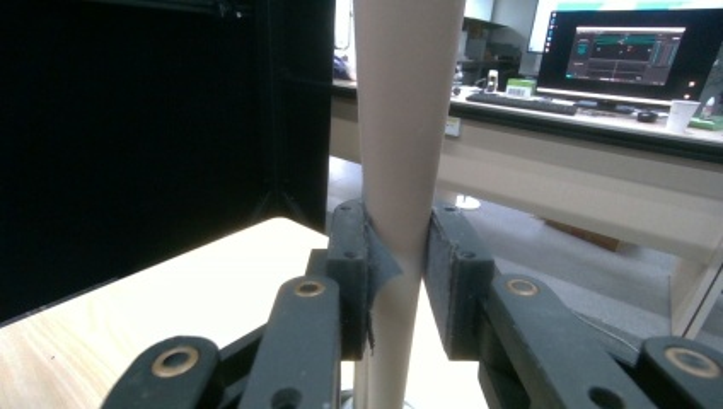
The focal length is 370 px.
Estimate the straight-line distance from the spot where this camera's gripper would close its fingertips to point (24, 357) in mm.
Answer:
483

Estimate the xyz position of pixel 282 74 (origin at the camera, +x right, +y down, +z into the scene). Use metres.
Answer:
(-0.295, -0.489, 1.390)

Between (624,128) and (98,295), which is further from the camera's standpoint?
(624,128)

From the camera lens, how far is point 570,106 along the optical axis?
1.369 meters

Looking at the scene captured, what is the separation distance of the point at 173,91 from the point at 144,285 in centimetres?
89.1

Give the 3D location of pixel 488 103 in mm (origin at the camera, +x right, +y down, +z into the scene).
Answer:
(497, -394, 1439)

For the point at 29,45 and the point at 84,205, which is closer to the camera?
the point at 29,45

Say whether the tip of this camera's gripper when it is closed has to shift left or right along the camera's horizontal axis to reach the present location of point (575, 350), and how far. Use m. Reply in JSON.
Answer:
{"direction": "right", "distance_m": 0.023}

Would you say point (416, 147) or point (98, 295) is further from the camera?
point (98, 295)

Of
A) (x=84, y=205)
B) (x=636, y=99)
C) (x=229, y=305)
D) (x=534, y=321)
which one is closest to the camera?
(x=534, y=321)

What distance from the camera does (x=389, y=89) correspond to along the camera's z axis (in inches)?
2.78

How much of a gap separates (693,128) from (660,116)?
11.7cm

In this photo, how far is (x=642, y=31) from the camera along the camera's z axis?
130.1 cm

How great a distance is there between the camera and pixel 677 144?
1046 mm

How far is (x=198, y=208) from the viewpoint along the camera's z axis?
1.403 meters

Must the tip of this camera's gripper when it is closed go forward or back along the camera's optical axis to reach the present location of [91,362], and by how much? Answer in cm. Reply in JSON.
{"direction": "forward", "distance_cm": 27.5}

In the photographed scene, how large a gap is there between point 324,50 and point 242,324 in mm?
1125

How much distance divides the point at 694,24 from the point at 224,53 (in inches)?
62.24

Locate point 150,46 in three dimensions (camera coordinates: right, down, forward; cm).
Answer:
(-62.5, -46.9, 109.5)

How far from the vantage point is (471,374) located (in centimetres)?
39.7

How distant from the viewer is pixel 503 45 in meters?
3.470

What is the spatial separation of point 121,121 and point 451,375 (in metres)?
1.163

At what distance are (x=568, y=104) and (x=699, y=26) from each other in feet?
1.398

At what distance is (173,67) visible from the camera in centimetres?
116.4

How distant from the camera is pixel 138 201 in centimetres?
122.7

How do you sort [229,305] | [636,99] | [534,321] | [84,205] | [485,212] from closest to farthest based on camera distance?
[534,321] → [229,305] → [84,205] → [636,99] → [485,212]

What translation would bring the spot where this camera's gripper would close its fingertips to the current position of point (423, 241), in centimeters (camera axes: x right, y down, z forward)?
(0.7, 0.3, -2.0)
